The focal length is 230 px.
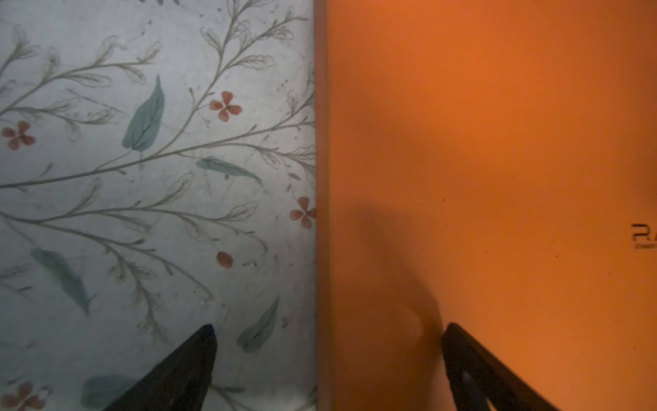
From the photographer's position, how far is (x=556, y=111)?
0.412 ft

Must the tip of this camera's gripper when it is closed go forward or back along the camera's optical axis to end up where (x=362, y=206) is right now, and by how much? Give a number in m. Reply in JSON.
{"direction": "forward", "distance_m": 0.021}

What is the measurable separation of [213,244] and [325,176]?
6.2cm

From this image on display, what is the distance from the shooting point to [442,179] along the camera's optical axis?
115 millimetres

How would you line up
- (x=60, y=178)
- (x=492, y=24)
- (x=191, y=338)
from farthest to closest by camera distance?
(x=492, y=24) > (x=60, y=178) > (x=191, y=338)

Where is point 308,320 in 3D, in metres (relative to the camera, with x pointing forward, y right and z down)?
(0.112, -0.010, 0.053)

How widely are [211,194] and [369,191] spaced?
0.08 meters

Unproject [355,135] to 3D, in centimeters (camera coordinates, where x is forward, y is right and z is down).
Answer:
(11.7, 1.3, -3.3)

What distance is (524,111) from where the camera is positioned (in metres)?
0.12

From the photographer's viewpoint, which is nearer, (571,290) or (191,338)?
(191,338)

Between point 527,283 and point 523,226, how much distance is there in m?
0.03

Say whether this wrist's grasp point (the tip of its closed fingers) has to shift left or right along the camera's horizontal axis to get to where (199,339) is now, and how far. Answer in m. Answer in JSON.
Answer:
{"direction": "left", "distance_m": 0.046}

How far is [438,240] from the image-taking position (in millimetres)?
114

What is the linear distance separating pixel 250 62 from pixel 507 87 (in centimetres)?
13.8

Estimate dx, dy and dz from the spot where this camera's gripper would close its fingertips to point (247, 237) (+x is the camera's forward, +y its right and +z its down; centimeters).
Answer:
(1.8, -3.9, -3.6)

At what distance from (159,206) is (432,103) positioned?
0.14 m

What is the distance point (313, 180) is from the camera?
0.12 meters

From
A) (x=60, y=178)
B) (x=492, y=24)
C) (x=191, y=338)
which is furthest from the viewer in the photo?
(x=492, y=24)

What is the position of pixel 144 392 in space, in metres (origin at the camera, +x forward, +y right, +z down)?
(0.061, -0.050, 0.047)

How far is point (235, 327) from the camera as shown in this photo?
0.11 m

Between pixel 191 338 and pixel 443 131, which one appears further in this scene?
pixel 443 131

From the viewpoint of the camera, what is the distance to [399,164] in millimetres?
115

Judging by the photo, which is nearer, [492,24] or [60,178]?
[60,178]

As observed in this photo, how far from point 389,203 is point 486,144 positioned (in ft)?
0.19

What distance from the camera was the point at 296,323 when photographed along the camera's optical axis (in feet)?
0.36

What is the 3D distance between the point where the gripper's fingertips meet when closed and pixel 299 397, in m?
0.04

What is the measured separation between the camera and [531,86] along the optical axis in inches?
4.94
